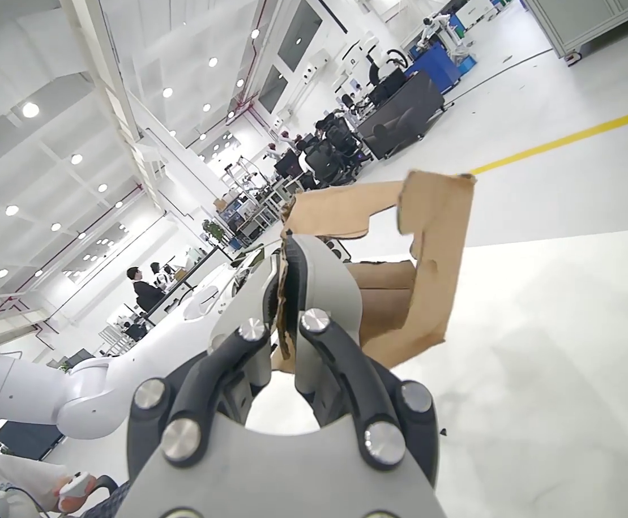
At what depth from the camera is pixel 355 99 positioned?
2.781 meters

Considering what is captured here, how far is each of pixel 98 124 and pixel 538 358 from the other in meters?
5.958

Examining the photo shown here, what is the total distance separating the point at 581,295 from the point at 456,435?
19.9 centimetres

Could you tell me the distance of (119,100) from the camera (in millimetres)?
3659

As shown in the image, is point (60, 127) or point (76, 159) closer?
point (60, 127)

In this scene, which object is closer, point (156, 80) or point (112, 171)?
point (156, 80)

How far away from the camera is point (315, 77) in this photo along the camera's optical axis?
484.9cm

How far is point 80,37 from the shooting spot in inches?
116.65

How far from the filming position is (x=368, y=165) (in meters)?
3.387

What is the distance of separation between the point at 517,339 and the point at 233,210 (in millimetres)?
4775

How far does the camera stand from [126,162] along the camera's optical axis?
5261mm

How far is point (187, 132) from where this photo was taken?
578.3 centimetres

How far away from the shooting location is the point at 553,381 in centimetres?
24.5

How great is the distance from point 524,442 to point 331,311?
26.5 cm

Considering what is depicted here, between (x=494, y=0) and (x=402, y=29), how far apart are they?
1.214 m

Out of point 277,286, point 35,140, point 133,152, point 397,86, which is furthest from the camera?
point 133,152

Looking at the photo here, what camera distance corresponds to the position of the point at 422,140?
104.28 inches

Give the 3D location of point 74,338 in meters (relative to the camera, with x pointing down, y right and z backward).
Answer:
(1.565, -4.692, -4.776)

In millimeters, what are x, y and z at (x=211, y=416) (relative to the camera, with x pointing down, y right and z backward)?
(38, -24, -62)

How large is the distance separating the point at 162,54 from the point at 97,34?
3.839ft

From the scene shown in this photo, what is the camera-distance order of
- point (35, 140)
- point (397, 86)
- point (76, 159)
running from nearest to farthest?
point (397, 86), point (35, 140), point (76, 159)

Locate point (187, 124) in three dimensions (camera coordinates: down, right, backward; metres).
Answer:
(-3.014, -2.814, -5.648)

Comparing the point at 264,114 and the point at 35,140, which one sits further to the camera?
the point at 264,114
